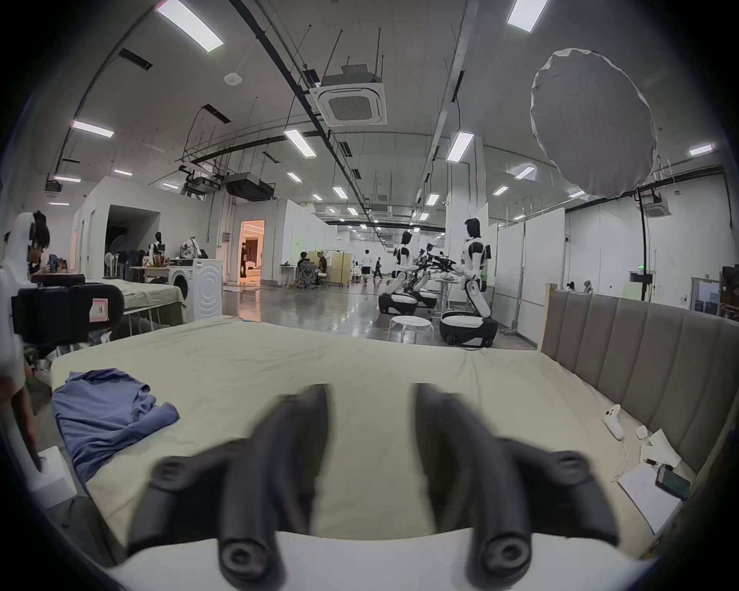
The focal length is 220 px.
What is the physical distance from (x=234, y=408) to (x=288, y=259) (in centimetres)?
780.4

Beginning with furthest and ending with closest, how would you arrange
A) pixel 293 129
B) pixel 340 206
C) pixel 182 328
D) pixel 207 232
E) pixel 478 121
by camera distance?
pixel 340 206 > pixel 207 232 > pixel 478 121 > pixel 293 129 > pixel 182 328

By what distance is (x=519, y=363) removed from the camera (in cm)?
80.7

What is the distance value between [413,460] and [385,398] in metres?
0.236

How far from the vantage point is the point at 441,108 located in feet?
10.664

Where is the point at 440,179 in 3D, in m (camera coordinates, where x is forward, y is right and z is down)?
(7.018, 2.579, -4.256)

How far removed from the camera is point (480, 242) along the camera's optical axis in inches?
90.15

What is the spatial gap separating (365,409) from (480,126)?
7.300 meters

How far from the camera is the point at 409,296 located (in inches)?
164.91

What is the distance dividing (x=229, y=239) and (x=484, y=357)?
346.53 inches

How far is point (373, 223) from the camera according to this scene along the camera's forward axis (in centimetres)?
838.6

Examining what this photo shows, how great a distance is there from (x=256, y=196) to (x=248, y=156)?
6.250ft

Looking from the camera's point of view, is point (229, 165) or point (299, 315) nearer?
point (299, 315)

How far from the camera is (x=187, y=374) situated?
0.489 m

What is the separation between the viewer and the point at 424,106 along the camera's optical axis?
4.211 metres

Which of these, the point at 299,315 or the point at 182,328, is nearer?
the point at 182,328

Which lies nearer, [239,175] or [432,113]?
[432,113]

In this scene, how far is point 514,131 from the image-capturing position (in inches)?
166.28

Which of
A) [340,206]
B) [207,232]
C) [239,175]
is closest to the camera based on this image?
[239,175]

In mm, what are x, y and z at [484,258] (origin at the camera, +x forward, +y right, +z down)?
(2324, 1342, -433)

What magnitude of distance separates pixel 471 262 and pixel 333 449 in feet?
8.073

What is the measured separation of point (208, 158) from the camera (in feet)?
13.157

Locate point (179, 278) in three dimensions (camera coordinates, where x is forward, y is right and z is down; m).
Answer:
(2.099, -2.422, -0.221)
